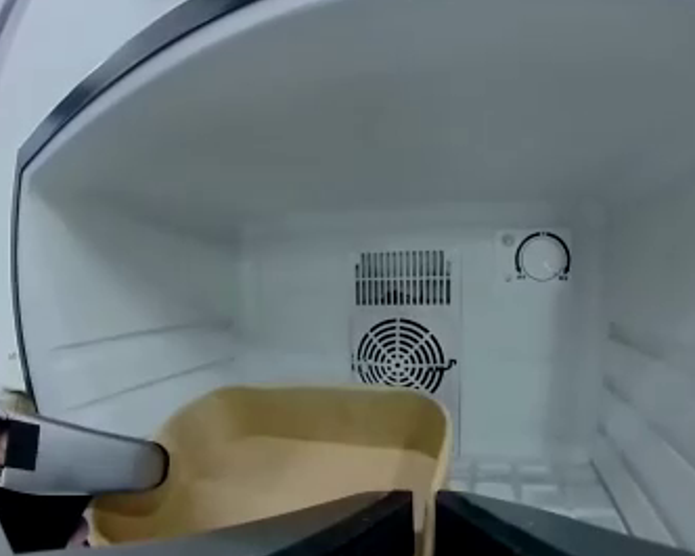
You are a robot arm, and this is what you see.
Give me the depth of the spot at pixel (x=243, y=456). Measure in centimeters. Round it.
Around 18cm
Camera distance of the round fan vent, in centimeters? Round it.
Around 26cm
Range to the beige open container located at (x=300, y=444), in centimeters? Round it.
Around 18cm
